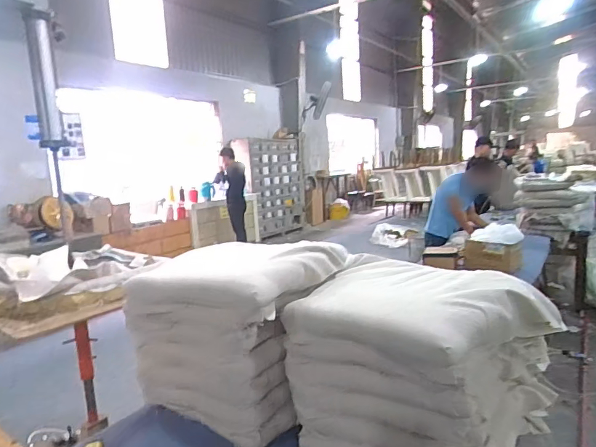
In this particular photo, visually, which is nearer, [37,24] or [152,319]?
[152,319]

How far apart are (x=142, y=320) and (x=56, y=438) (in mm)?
1419

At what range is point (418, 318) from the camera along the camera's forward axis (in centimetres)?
86.9

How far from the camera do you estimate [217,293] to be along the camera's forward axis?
105.0 centimetres

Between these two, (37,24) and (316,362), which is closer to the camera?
(316,362)

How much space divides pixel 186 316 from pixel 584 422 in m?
2.301

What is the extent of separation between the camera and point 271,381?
1138 millimetres

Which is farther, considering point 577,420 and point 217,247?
point 577,420

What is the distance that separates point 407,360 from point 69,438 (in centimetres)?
190.8

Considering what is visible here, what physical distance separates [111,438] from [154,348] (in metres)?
0.255

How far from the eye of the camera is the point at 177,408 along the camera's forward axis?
4.285 feet

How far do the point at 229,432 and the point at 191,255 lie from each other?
1.889 feet

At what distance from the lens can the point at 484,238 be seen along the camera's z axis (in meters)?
2.748

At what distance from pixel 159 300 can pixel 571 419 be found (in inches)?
89.48

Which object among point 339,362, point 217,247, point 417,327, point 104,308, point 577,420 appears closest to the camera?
point 417,327

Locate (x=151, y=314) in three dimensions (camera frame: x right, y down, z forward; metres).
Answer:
(-0.401, 0.251, 1.208)

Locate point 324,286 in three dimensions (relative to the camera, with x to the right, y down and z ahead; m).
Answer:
(0.070, 0.169, 1.182)

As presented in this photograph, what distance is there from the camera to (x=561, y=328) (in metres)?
1.127

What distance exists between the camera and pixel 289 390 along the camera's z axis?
112.8 cm

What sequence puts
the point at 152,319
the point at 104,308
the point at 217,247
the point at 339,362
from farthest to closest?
the point at 104,308, the point at 217,247, the point at 152,319, the point at 339,362

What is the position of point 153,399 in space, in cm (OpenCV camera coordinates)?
(-43.9, 53.4, 133.8)

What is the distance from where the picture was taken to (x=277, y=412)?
3.713 ft

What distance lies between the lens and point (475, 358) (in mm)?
882
